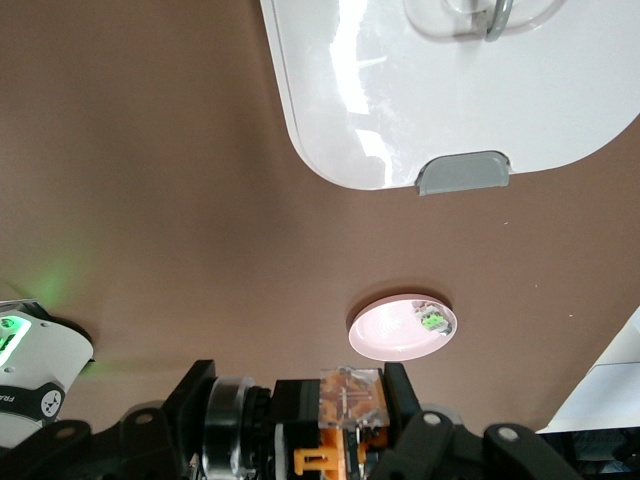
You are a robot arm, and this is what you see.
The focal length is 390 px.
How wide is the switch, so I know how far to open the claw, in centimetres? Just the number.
2.2

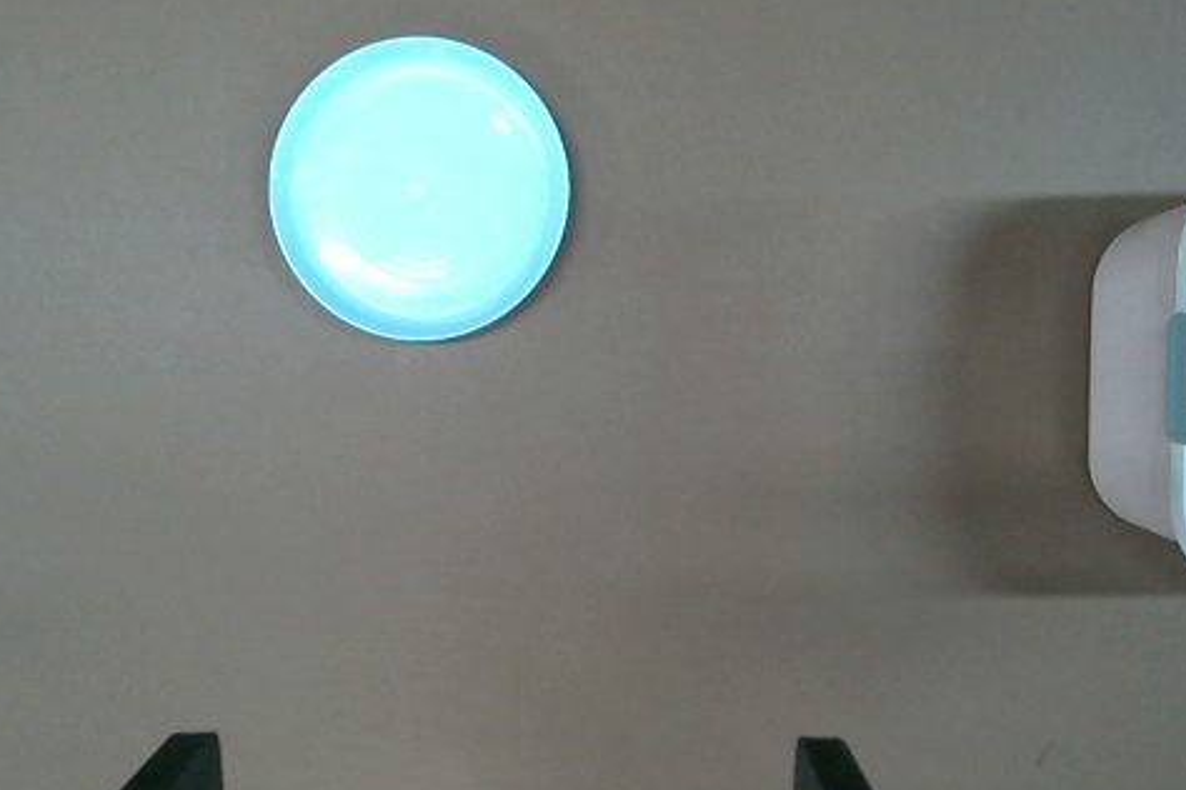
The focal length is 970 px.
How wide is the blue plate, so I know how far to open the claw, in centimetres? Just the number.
18.7

